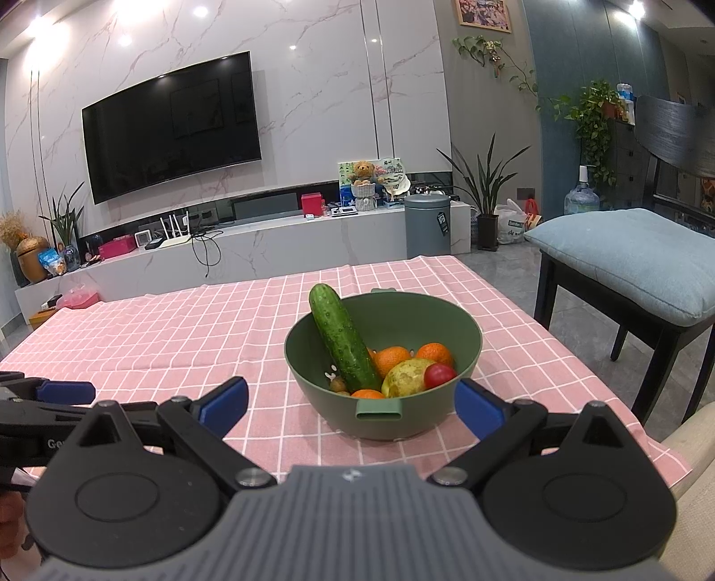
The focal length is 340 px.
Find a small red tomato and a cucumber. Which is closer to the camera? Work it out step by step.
Small red tomato: pixel (439, 374), depth: about 27.2 cm
Cucumber: pixel (342, 340), depth: about 34.3 cm
Comparison: 27.2 < 34.3
Answer: small red tomato
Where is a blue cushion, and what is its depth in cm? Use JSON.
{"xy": [626, 264], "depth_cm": 40.2}
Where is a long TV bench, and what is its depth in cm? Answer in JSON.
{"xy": [224, 255], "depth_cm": 181.6}
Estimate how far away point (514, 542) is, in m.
0.037
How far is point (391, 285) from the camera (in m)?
0.643
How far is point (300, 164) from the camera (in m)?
1.918
